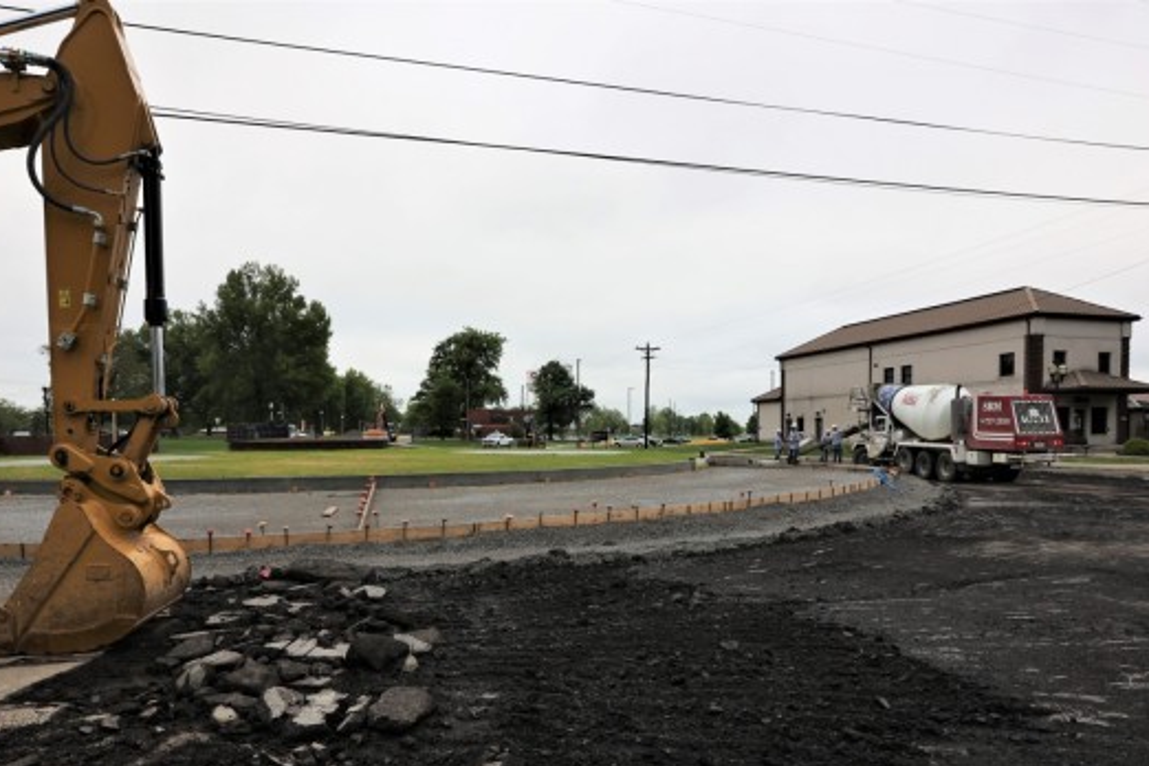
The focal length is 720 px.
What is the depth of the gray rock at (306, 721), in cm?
422.3
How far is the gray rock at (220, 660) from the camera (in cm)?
516.8
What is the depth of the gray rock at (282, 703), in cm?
455.1
